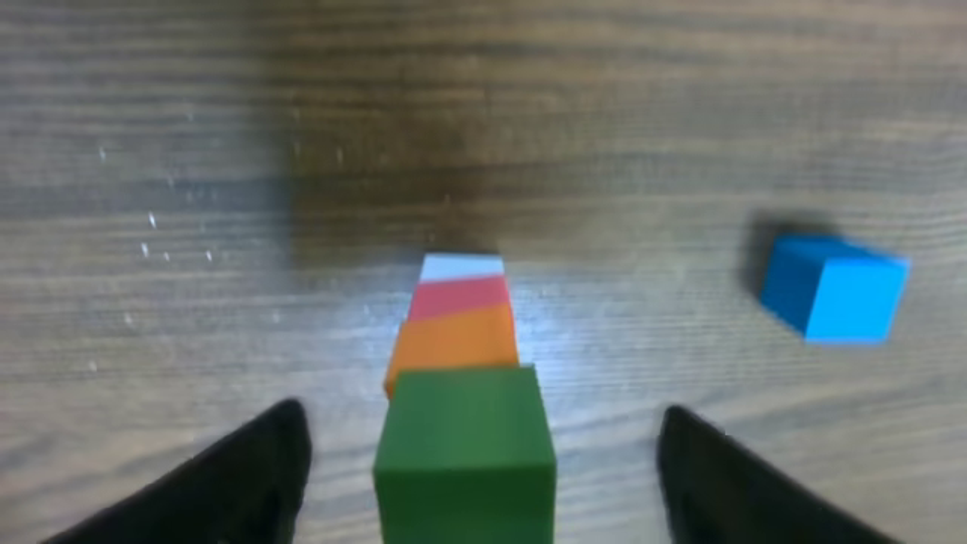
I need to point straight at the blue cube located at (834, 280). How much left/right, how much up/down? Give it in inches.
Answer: Lining the jaws up with the blue cube located at (834, 280) requires a translation of 4.1 in to the right and 0.2 in up.
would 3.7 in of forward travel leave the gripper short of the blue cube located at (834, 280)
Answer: no
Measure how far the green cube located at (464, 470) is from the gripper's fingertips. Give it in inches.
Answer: From the fingertips, the distance to the green cube located at (464, 470) comes to 1.3 in.
